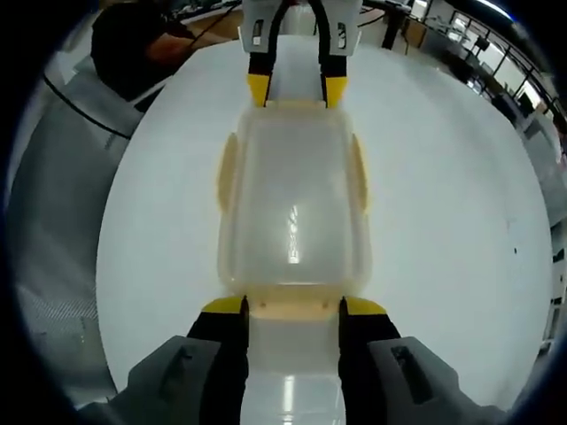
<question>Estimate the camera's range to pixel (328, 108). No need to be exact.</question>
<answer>17 cm</answer>
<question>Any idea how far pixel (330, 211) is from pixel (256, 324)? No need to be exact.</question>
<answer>10 cm</answer>
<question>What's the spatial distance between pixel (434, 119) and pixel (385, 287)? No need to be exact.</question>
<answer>25 cm</answer>
